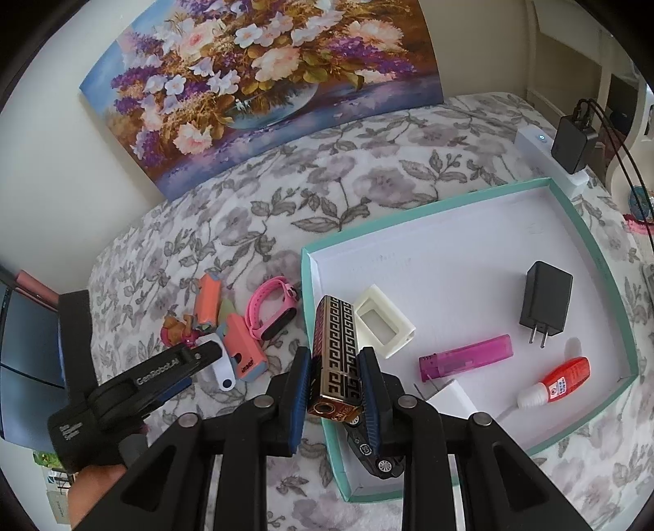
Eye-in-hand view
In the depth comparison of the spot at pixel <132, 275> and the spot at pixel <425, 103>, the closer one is the spot at pixel <425, 103>.
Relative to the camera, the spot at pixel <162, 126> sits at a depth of 31.5 centimetres.
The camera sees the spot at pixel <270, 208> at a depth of 32.3 centimetres.
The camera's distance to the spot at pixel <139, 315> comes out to 35.0 centimetres.
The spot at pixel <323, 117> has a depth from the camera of 35.0 centimetres.
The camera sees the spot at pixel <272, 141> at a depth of 38.3 centimetres.
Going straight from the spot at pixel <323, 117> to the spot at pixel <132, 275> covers 49.3 centimetres.
